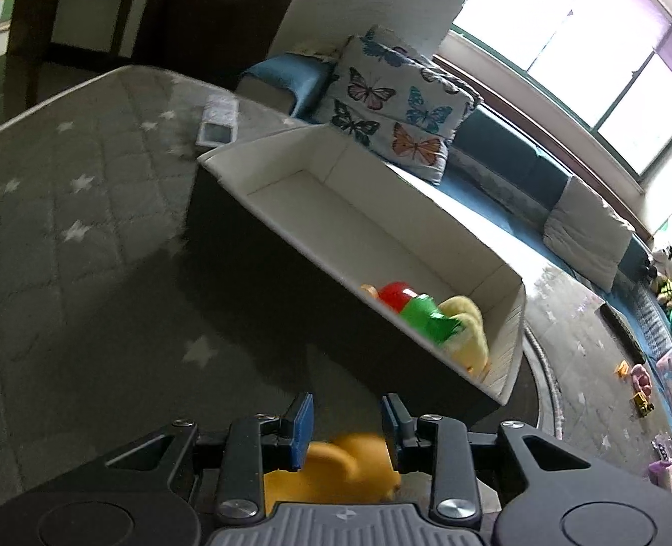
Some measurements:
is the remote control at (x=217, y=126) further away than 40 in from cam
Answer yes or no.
No.

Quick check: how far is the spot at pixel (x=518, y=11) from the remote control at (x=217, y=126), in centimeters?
About 259.6 cm.

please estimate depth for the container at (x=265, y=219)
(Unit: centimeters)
About 24.3 cm.

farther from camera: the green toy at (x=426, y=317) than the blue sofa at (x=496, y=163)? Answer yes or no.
No.

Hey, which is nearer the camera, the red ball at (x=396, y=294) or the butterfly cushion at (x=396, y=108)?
The red ball.

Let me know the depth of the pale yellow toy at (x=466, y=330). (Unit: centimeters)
About 26.1 cm.

